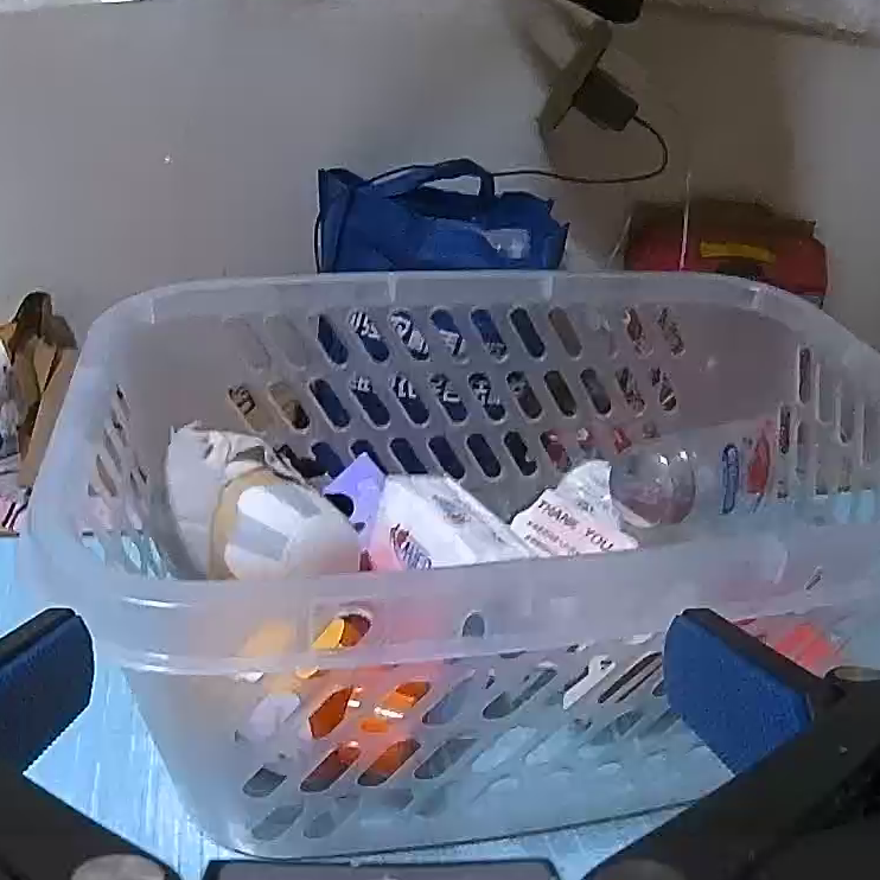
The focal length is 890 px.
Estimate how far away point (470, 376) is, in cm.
35.6
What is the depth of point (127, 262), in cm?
100.3
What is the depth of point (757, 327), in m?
0.350
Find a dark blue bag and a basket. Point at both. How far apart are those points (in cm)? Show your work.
Dark blue bag: pixel (393, 218), depth ≈ 88.5 cm
Basket: pixel (479, 701), depth ≈ 21.5 cm
Offset across the image ≈ 27.4 cm
Depth offset = 88.5 - 21.5 = 67.0 cm
Total distance = √(offset across the image² + depth offset²) = √(27.4² + 67.0²) = 72.4 cm
